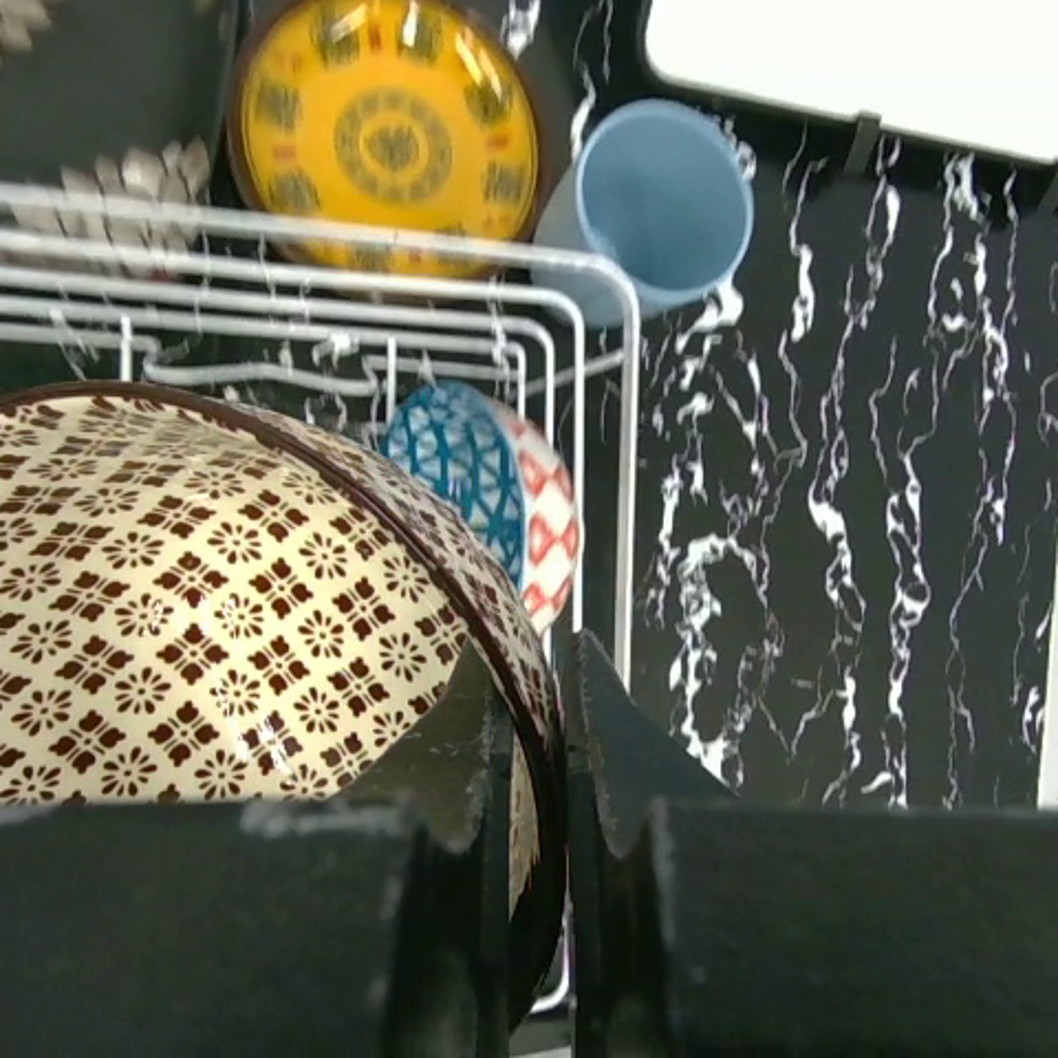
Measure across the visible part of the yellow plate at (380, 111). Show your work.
Actual size ≈ 13.9 cm
Opposite edges: (236, 94), (534, 128)
Size in pixels = √((534 − 236)² + (128 − 94)²) = 300 px
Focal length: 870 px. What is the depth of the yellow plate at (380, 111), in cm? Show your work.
Distance = focal length × actual size / size in pixels = 870 × 13.9 / 300 = 40.3 cm
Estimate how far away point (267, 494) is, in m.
0.149
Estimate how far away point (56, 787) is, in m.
0.158
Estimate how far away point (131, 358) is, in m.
0.378
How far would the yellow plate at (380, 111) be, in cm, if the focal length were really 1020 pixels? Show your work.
Distance = focal length × actual size / size in pixels = 1020 × 13.9 / 300 = 47.3 cm
